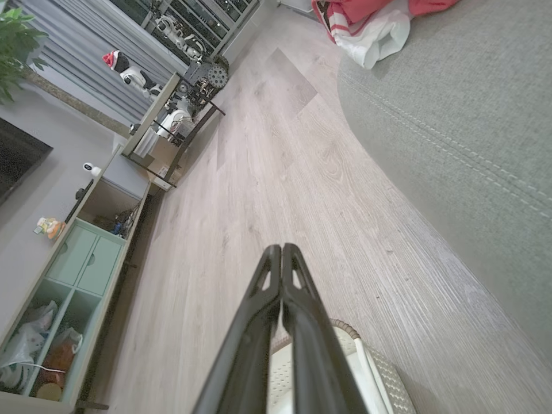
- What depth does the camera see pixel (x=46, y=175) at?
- 2.35 meters
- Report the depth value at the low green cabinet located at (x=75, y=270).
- 1.54 meters
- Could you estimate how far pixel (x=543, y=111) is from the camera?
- 0.16 meters
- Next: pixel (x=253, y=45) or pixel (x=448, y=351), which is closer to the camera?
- pixel (x=448, y=351)
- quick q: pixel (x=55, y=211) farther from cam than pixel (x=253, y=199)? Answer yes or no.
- yes
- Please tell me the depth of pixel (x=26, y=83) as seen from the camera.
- 2.81 meters
